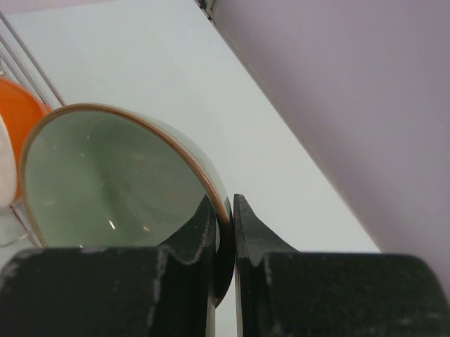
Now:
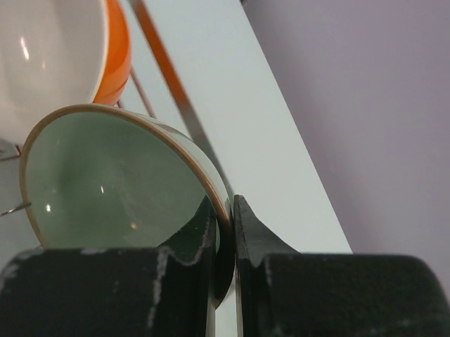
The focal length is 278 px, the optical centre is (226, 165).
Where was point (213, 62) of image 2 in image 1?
[177, 78]
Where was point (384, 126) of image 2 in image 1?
[361, 92]
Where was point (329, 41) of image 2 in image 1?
[287, 23]
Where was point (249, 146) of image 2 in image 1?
[219, 145]
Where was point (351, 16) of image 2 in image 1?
out of view
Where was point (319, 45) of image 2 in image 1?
[281, 30]
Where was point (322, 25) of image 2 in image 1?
[277, 11]
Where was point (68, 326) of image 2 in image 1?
on the gripper
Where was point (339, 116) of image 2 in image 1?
[318, 94]
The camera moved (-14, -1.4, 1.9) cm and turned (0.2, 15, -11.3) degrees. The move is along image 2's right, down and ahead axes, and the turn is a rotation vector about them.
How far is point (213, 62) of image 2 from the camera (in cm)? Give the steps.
Match in image 1: (177, 78)
Lens distortion: small
Corrected for the turn = (177, 78) rotated by (-0.2, -15, 11.3) degrees = (117, 56)
Parallax in x = 117 − 213 = -96 px
Pixels from centre = 117 − 226 = -109 px
Depth = (focal length × move right − pixels from centre × move ahead) ÷ parallax = (278 × (-14) − (-109) × 1.9) ÷ (-96) = (-3892 − (-207.1)) ÷ (-96) = -3684.9 ÷ (-96) = 38.4 cm
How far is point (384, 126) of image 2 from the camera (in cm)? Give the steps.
Match in image 1: (361, 92)
Lens distortion: small
Corrected for the turn = (361, 92) rotated by (-0.2, -15, 11.3) degrees = (290, 118)
Parallax in x = 290 − 384 = -94 px
Pixels from centre = 290 − 226 = 64 px
Depth = (focal length × move right − pixels from centre × move ahead) ÷ parallax = (278 × (-14) − 64 × 1.9) ÷ (-94) = (-3892 − 121.6) ÷ (-94) = -4013.6 ÷ (-94) = 42.7 cm
